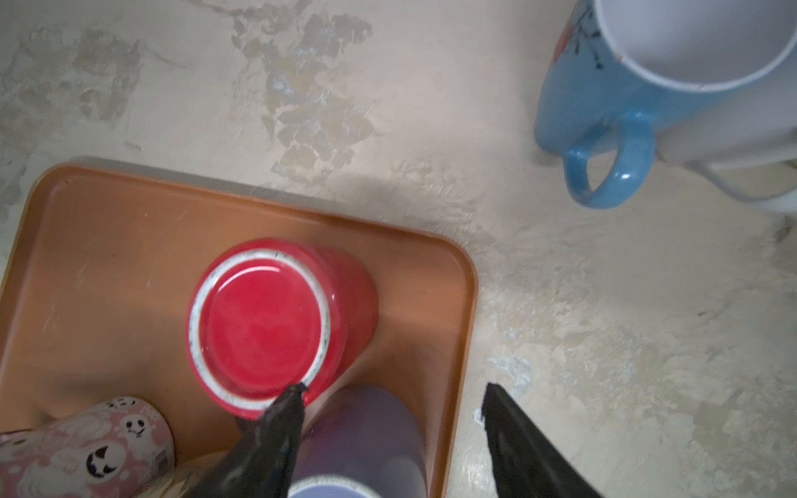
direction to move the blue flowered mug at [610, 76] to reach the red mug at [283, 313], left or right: left
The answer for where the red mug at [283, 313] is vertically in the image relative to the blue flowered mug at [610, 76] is down.
